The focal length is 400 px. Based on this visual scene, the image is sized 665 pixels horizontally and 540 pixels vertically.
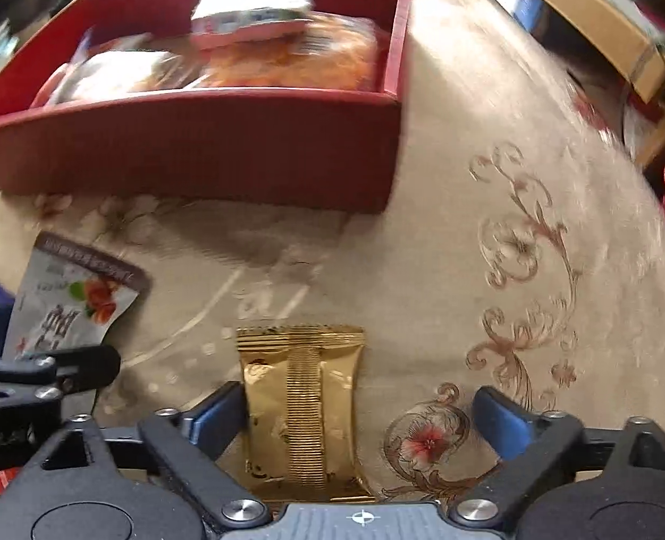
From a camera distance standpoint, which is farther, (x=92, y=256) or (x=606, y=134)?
(x=606, y=134)

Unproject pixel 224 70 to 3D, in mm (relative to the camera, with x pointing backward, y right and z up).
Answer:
(-167, -52, 95)

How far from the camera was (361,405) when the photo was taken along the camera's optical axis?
14.5 cm

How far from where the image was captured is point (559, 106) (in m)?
0.22

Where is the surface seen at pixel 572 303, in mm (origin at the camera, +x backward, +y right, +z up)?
(-159, 111, -14)

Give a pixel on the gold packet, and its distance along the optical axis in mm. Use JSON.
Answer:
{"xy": [305, 410], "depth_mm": 126}

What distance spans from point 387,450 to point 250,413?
0.05m

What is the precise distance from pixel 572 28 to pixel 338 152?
0.64 metres

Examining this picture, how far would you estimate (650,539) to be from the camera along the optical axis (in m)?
0.03

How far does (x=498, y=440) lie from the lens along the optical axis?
10.0 centimetres

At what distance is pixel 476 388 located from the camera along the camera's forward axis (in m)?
0.15

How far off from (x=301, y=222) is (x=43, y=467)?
0.15 metres

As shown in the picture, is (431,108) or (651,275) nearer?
(651,275)

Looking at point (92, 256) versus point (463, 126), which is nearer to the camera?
point (92, 256)

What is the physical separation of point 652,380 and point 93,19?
47.3 cm

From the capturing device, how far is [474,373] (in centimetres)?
14.9

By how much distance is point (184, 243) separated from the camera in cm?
18.3

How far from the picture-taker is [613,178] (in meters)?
0.19
